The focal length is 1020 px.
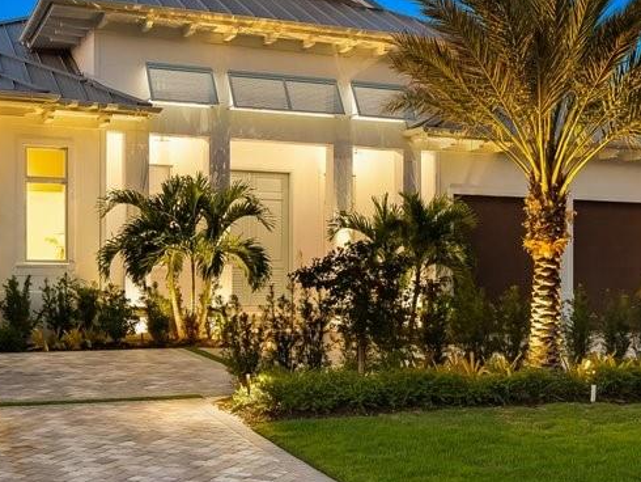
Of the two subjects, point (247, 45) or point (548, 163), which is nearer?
point (548, 163)

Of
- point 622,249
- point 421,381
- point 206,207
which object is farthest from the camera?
point 622,249

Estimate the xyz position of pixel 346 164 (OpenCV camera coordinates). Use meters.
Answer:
(0.52, -1.56, 20.66)

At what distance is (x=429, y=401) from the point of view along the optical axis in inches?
483

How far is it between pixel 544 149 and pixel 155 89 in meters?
8.48

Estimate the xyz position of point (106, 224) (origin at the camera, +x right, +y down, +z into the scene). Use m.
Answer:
(-3.93, -0.31, 19.04)

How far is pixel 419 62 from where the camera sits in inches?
565

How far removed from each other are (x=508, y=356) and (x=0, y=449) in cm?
738

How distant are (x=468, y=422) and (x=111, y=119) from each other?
1033cm

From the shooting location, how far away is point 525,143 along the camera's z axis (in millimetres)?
14278

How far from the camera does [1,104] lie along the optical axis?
58.5ft

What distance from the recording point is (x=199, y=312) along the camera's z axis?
18634 mm

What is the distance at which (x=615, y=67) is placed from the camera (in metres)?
13.6

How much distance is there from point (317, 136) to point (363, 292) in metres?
7.50

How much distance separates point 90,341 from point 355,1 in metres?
9.73

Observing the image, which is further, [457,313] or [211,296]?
[211,296]

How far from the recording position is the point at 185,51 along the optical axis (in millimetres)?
19920

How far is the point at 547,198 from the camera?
13.9m

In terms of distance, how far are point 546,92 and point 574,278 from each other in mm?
10576

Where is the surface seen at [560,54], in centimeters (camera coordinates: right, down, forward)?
(318, -247, 1327)

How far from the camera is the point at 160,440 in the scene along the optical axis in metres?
10.3

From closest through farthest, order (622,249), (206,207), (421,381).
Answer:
(421,381) → (206,207) → (622,249)
